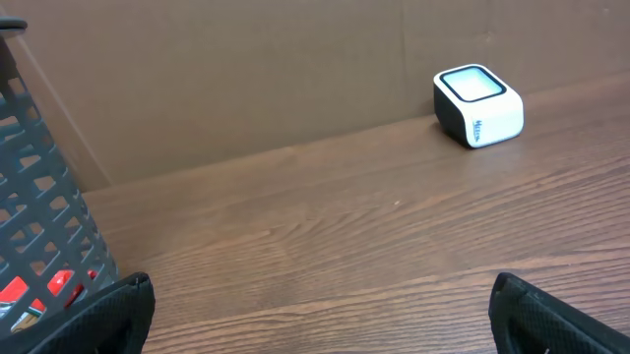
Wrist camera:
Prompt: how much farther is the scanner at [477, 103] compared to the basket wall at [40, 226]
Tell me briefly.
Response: The range offset of the scanner at [477, 103] beyond the basket wall at [40, 226] is 7.7 in.

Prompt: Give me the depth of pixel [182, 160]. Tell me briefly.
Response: Pixel [182, 160] has a depth from the camera of 25.3 in.

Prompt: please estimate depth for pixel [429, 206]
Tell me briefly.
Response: From where the picture was taken, pixel [429, 206] is about 14.9 in away.

